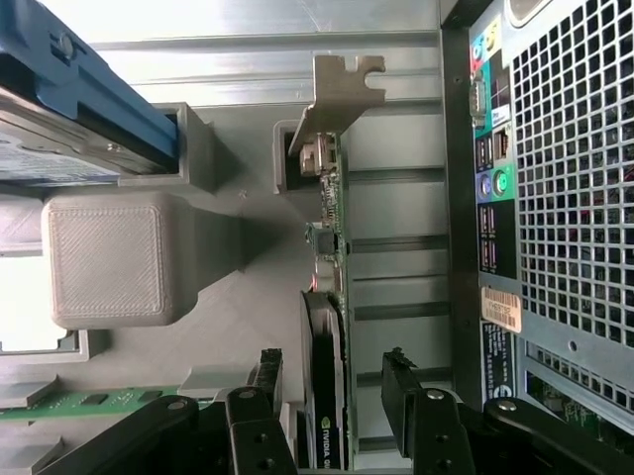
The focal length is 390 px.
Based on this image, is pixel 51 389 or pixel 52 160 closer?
pixel 52 160

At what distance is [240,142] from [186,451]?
0.167 metres

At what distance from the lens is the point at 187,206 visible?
0.090 m

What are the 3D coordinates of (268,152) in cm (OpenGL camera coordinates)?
(-2.7, 5.1, -22.1)

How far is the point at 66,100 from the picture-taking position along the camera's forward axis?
97 mm

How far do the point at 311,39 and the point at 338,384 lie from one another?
0.187 m

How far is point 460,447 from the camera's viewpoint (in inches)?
3.07

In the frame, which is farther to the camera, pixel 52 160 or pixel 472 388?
pixel 472 388

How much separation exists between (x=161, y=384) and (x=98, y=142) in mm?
149

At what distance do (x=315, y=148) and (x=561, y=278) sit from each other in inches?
4.14

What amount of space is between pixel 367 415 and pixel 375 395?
13mm

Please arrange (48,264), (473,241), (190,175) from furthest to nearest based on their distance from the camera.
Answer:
(473,241), (190,175), (48,264)

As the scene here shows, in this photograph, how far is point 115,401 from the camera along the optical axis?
0.673ft

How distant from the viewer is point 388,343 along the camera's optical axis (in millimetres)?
230

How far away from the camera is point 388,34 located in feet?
0.735

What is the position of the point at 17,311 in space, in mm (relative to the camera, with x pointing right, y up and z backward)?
(-155, -36, -199)

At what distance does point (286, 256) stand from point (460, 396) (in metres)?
0.126

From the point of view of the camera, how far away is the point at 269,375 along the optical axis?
121mm

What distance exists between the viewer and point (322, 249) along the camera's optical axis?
0.151 meters

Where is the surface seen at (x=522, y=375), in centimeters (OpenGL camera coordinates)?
(11.1, -7.2, -20.8)

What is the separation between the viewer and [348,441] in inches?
5.83

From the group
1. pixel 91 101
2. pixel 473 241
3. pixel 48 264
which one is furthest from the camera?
pixel 473 241

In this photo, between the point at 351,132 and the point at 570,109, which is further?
the point at 351,132
